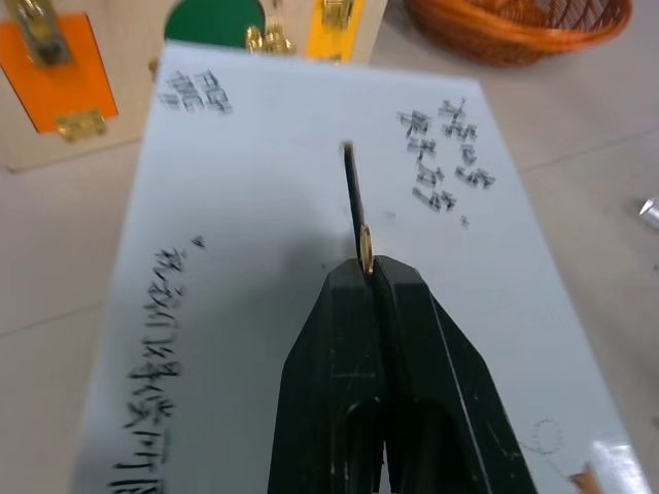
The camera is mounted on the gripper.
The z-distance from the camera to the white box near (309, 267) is 11 centimetres.
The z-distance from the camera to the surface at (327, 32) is 31 centimetres.
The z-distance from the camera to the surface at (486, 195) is 14 centimetres.
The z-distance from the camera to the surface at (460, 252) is 12 centimetres.
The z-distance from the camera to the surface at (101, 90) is 25 centimetres.
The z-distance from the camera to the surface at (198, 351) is 9 centimetres.
